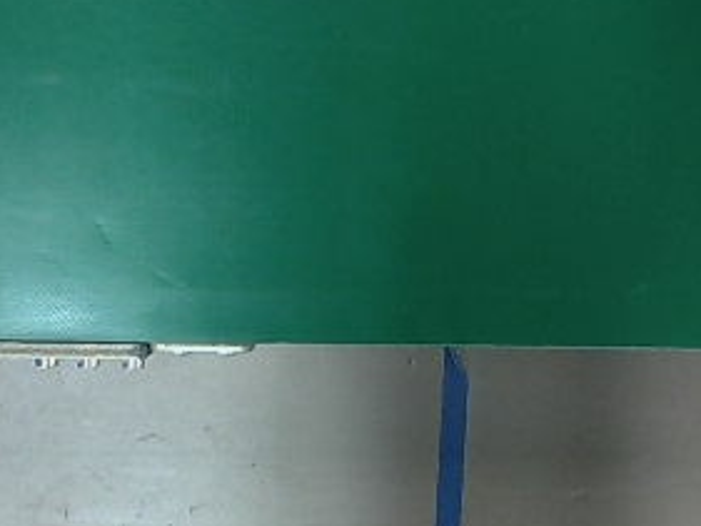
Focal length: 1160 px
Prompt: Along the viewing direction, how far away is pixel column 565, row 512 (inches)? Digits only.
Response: 17.9

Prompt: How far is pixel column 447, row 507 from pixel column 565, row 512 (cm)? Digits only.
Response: 4.7

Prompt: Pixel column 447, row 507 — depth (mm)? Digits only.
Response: 453

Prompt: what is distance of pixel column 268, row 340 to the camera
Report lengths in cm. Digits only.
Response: 37.6

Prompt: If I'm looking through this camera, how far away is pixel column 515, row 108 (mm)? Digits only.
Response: 376

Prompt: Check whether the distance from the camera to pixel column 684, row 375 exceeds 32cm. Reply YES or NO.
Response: YES

